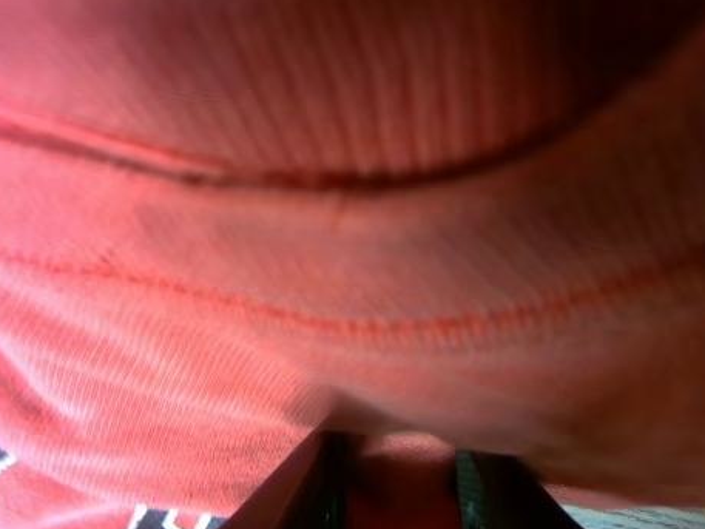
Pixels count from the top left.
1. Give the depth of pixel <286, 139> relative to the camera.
Approximately 6.5 cm
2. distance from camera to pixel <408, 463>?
Approximately 8.6 cm
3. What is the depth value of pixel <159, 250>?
Approximately 7.9 cm
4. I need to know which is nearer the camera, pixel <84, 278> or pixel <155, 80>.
Pixel <155, 80>
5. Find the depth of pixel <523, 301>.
Approximately 6.7 cm
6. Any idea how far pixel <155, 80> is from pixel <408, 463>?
Approximately 7.0 cm
